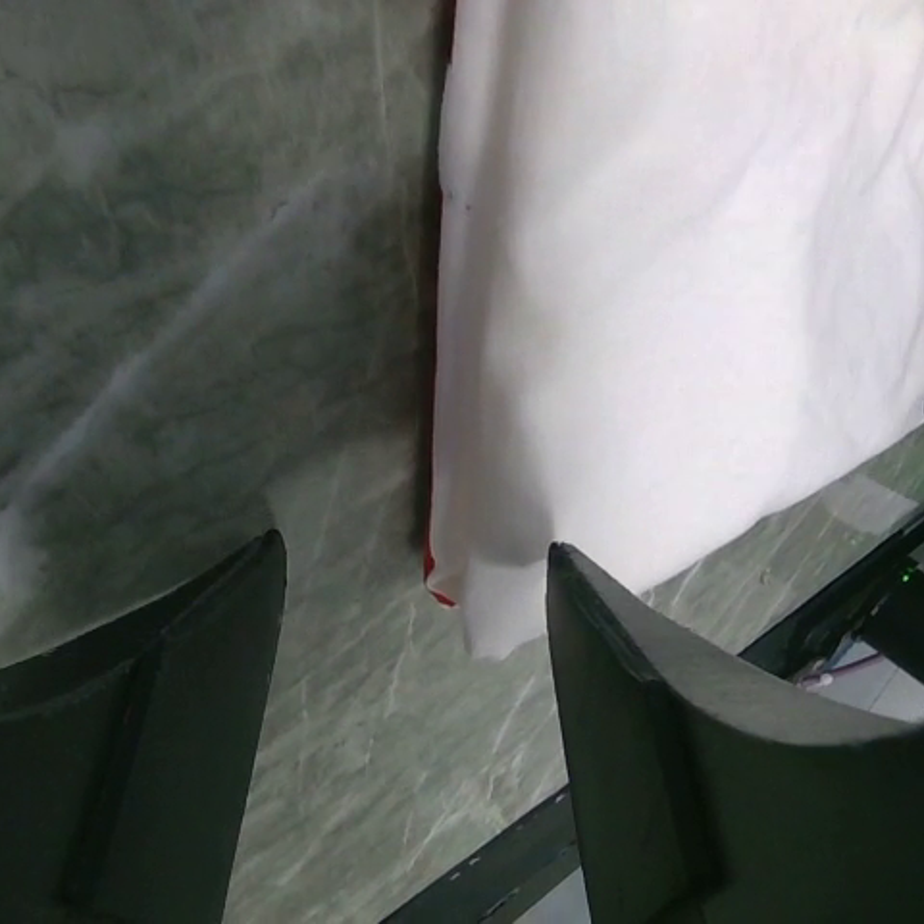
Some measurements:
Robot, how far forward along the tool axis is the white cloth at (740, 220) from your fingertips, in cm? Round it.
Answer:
Estimated 5 cm.
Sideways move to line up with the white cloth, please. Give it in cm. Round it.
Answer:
From here, 6 cm right.
